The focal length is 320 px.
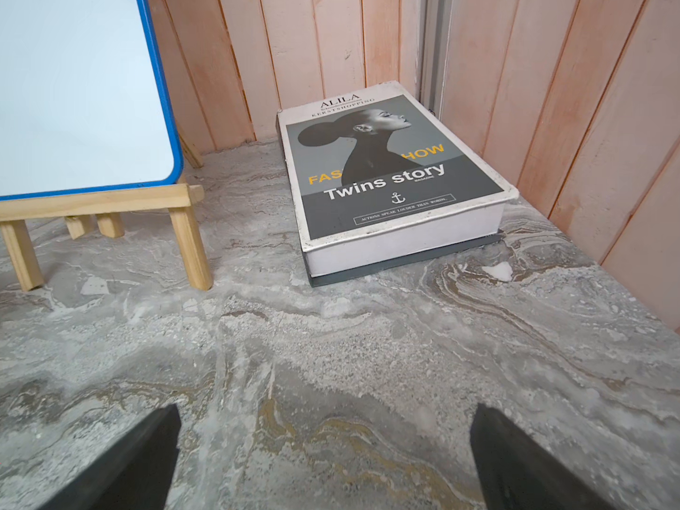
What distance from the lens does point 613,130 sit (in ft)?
0.89

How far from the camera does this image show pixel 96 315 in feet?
0.89

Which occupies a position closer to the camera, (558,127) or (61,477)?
(61,477)

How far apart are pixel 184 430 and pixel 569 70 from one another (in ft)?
1.38

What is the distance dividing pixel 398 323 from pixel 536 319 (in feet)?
0.31

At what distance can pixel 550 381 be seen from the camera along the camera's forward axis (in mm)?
201

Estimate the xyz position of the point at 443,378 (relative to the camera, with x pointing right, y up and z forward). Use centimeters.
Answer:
(6.6, -7.3, 20.8)

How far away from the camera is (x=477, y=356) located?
0.21 m

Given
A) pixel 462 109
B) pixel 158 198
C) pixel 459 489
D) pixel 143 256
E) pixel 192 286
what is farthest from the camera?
pixel 462 109

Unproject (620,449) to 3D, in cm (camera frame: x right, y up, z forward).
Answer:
(14.7, -9.5, 17.5)

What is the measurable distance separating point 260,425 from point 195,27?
0.46m

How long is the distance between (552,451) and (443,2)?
19.35 inches

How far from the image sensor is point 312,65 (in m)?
0.46

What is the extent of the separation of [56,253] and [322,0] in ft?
1.44

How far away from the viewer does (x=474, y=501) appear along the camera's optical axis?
0.545ft

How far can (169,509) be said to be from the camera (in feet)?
0.57

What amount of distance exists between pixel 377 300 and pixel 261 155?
0.28 meters

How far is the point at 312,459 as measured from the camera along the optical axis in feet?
0.60

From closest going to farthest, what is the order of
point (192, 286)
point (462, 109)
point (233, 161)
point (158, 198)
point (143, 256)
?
point (158, 198), point (192, 286), point (143, 256), point (233, 161), point (462, 109)

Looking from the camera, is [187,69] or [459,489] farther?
[187,69]

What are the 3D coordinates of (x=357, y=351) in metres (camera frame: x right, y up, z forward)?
(0.011, -0.063, 0.225)

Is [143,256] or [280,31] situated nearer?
[143,256]

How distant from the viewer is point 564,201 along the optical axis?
0.33m
